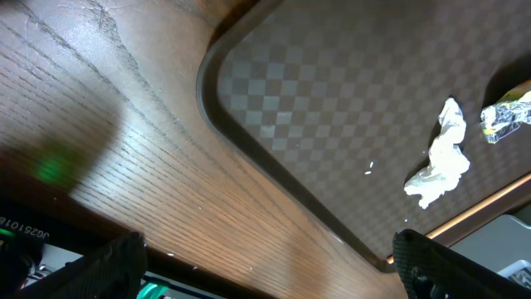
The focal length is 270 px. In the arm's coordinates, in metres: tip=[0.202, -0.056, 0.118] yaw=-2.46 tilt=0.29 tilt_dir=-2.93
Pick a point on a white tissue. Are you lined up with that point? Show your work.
White tissue: at (436, 179)
Spot straight below the gripper: (221, 102)
Gap right in the picture ≈ 0.219 m
Gap up in the picture ≈ -0.105 m
Picture right, in the arm's axes = (cos(yaw), sin(yaw)) = (cos(-2.46), sin(-2.46)) = (-0.777, -0.630)
Picture up, in the arm's axes = (-sin(yaw), cos(yaw)) = (0.630, -0.777)
Move = gap right × picture right + gap up × picture up = 0.219 × (-0.777, -0.630) + (-0.105) × (0.630, -0.777) = (-0.236, -0.056) m
Target = tip + move = (0.202, -0.056) + (-0.236, -0.056) = (-0.034, -0.112) m
Length of the move = √((-0.236)² + (-0.056)²) = 0.243 m
Lined up (within 0.02 m)? 0.243 ≥ 0.02, so no
